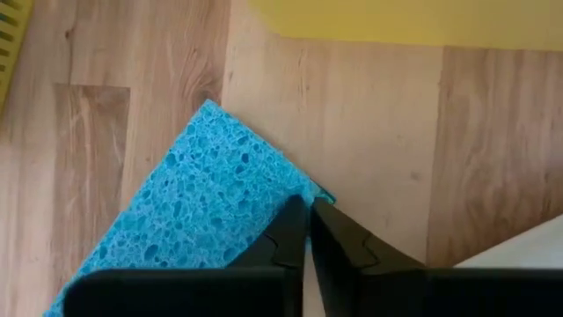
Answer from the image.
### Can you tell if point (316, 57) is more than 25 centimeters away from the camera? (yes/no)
No

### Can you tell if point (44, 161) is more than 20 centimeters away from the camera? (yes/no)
No

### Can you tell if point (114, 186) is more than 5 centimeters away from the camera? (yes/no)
Yes

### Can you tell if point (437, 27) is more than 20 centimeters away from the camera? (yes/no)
No

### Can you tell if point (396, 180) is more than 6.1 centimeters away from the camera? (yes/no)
Yes

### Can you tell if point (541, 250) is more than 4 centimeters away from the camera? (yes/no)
Yes

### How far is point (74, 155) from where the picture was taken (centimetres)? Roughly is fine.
About 13 centimeters from the camera.

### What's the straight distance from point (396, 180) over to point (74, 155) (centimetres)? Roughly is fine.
They're about 14 centimeters apart.

